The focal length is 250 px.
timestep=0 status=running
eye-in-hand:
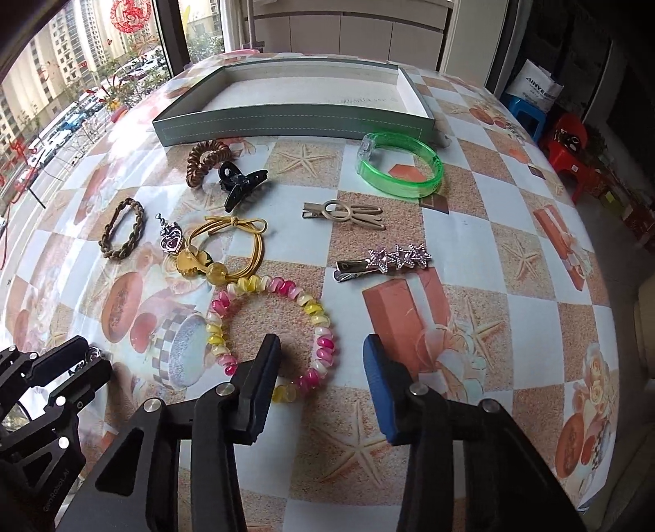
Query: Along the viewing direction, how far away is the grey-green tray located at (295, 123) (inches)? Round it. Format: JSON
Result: {"value_in": 8}
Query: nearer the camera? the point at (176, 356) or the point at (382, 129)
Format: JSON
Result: {"value": "point at (176, 356)"}
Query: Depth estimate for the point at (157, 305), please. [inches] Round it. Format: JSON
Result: {"value_in": 5}
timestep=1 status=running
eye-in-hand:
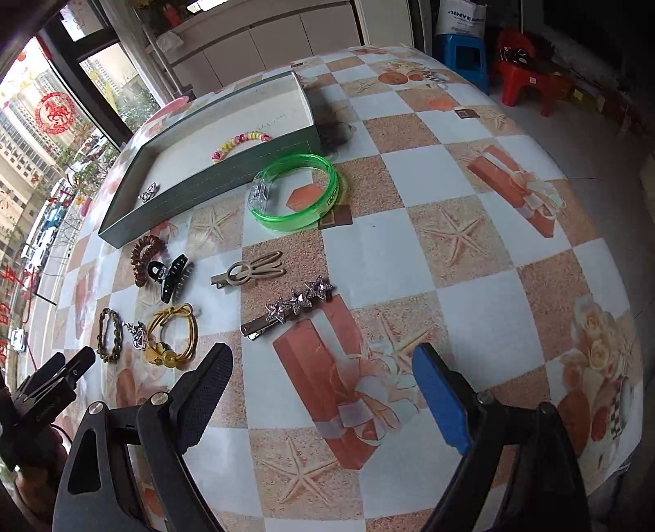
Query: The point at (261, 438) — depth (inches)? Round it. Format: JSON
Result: {"value_in": 5}
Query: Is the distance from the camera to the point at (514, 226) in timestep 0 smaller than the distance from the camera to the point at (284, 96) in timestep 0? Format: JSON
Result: {"value": true}
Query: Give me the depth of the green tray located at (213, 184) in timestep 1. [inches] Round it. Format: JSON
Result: {"value_in": 8}
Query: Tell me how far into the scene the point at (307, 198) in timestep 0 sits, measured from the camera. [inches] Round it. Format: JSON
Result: {"value_in": 7}
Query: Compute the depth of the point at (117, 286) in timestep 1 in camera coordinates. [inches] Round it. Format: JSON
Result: {"value_in": 9}
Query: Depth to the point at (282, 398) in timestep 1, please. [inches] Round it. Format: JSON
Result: {"value_in": 5}
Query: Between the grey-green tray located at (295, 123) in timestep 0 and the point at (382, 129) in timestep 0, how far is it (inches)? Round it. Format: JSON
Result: {"value_in": 3}
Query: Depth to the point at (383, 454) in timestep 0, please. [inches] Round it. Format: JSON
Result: {"value_in": 4}
